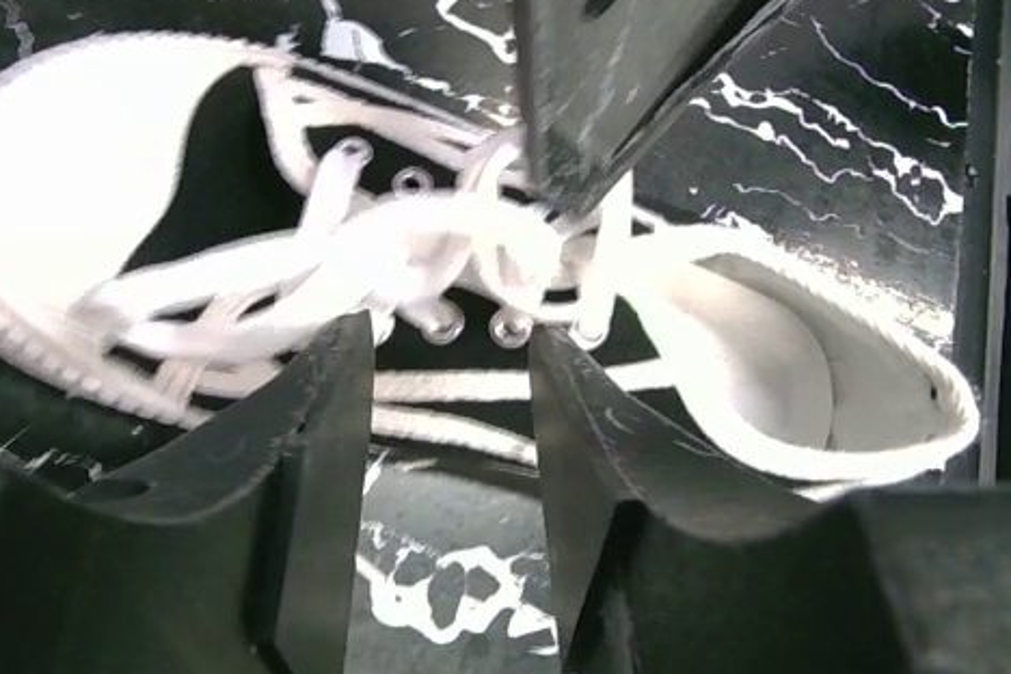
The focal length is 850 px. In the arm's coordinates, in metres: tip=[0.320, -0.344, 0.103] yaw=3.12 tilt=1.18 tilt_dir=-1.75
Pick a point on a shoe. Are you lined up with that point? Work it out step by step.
Shoe: pixel (150, 210)
Going straight down, the gripper lands at: (405, 365)
Gap right in the picture ≈ -0.053 m
Gap up in the picture ≈ 0.033 m
Picture right, in the arm's axes = (cos(yaw), sin(yaw)) = (cos(3.12), sin(3.12)) = (-1.000, 0.022)
Picture up, in the arm's axes = (-sin(yaw), cos(yaw)) = (-0.022, -1.000)
Move = gap right × picture right + gap up × picture up = -0.053 × (-1.000, 0.022) + 0.033 × (-0.022, -1.000) = (0.052, -0.034) m
Goal = tip + move = (0.320, -0.344) + (0.052, -0.034) = (0.372, -0.378) m
Distance to move = √(0.052² + (-0.034)²) = 0.062 m
Lined up (within 0.02 m)? 0.062 ≥ 0.02, so no
